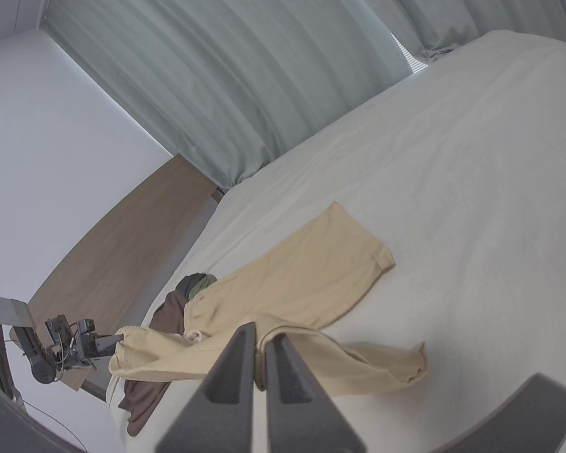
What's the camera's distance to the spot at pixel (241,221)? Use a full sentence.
From the viewpoint of this photo, the spot at pixel (241,221) is 821mm away.

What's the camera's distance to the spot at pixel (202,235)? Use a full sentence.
From the viewpoint of this photo, the spot at pixel (202,235) is 1088mm away.

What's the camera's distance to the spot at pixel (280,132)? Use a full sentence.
From the viewpoint of this photo, the spot at pixel (280,132) is 1130mm away.

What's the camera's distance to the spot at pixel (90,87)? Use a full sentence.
From the viewpoint of this photo, the spot at pixel (90,87) is 887mm away.

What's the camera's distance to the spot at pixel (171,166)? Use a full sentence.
From the viewpoint of this photo, the spot at pixel (171,166) is 1231mm away.

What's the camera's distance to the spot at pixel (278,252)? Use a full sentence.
From the viewpoint of this photo, the spot at pixel (278,252) is 493mm away.

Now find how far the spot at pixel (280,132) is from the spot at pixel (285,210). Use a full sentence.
The distance of the spot at pixel (285,210) from the spot at pixel (280,132) is about 708mm.

